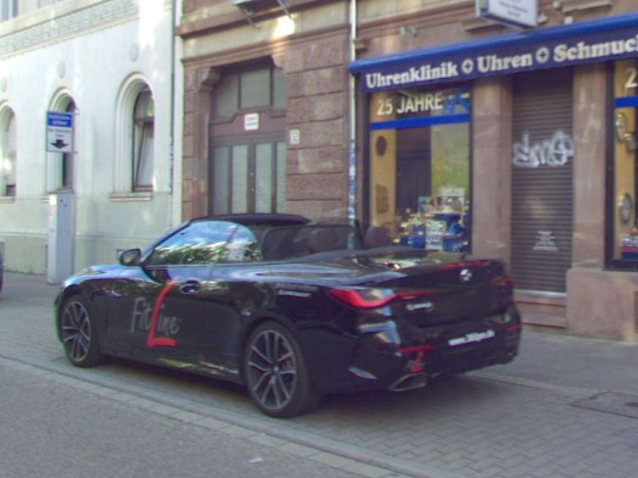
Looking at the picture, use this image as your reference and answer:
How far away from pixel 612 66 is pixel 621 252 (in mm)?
1867

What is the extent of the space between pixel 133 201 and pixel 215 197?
2.25 metres

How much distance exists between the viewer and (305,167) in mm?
11745

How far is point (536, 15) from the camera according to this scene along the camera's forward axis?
28.8 feet

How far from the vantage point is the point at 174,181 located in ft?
47.5

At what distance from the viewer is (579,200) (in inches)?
335

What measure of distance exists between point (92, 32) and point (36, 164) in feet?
11.3

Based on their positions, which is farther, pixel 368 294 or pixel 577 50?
pixel 577 50

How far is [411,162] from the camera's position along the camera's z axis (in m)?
11.7

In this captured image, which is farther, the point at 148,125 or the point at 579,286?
the point at 148,125

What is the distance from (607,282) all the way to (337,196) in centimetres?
415

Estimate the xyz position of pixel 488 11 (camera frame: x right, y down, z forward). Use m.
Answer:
(1.71, -2.24, 8.34)

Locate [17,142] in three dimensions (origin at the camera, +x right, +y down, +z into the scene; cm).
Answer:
(-661, -212, 2015)

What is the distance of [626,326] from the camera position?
8.02 meters

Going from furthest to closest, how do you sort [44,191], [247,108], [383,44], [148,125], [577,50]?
[44,191], [148,125], [247,108], [383,44], [577,50]

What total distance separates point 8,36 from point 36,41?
1.50 m

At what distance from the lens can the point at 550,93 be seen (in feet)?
29.7

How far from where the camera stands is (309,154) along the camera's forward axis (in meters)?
11.7

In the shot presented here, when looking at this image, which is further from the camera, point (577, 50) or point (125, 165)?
point (125, 165)

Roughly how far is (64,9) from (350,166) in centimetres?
931

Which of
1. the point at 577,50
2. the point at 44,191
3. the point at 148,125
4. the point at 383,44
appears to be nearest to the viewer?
the point at 577,50

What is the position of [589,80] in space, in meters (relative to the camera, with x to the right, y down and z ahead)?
(2.78, -1.59, 8.38)

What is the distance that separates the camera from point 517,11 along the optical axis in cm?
858
